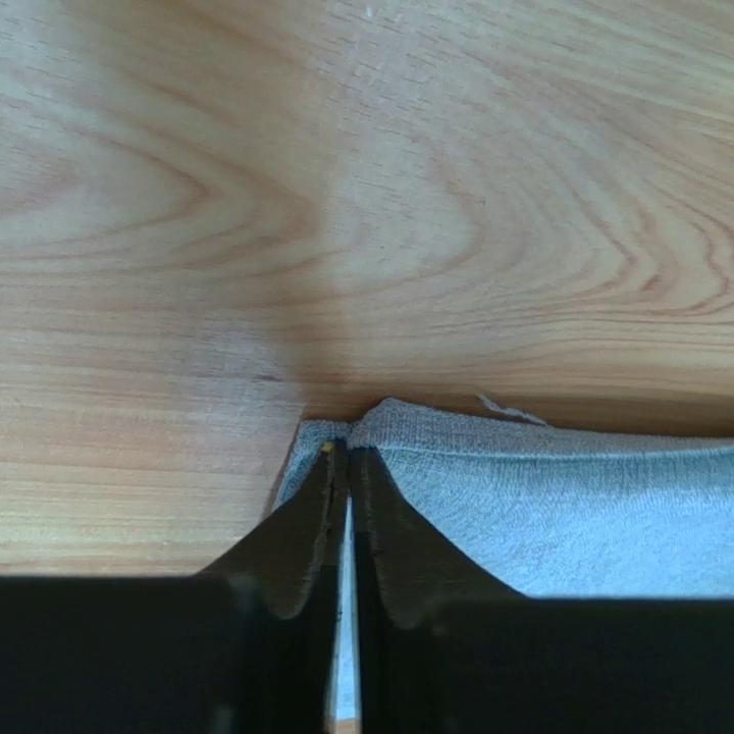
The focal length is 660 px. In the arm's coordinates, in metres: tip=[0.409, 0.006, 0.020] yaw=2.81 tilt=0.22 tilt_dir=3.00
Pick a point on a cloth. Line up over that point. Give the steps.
Cloth: pixel (585, 513)
Where the gripper would land: (342, 427)
Gap right in the image ≈ 0.067 m
Gap up in the image ≈ -0.041 m
Image right, in the arm's axes = (cos(yaw), sin(yaw)) = (cos(2.81), sin(2.81)) = (-0.946, 0.326)
Image up, in the arm's axes = (-sin(yaw), cos(yaw)) = (-0.326, -0.946)
Move = gap right * image right + gap up * image up = 0.067 * (-0.946, 0.326) + (-0.041) * (-0.326, -0.946) = (-0.050, 0.061) m
New position = tip + move = (0.409, 0.006) + (-0.050, 0.061) = (0.359, 0.067) m
Length of the move = sqrt((-0.050)^2 + 0.061^2) = 0.079 m
Lined up before the move (within 0.02 m)? 0.079 >= 0.02, so no
